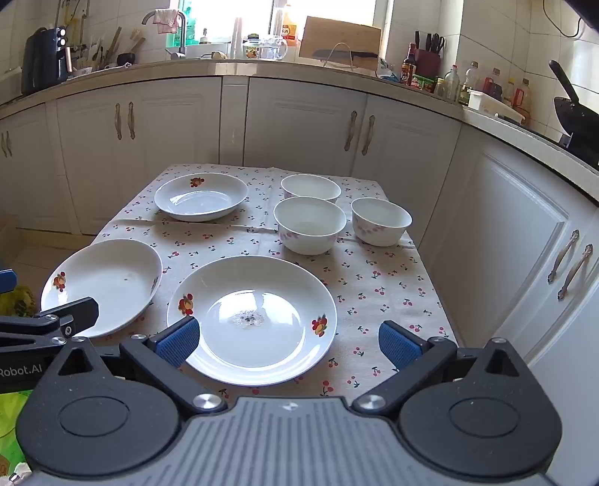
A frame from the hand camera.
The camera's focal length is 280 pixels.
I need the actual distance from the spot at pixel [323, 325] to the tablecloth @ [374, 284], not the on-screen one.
5.0 inches.

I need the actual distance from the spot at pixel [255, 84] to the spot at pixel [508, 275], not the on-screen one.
36.2 inches.

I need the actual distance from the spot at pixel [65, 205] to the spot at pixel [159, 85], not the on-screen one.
29.7 inches.

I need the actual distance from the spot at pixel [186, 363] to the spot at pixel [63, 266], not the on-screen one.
9.5 inches.

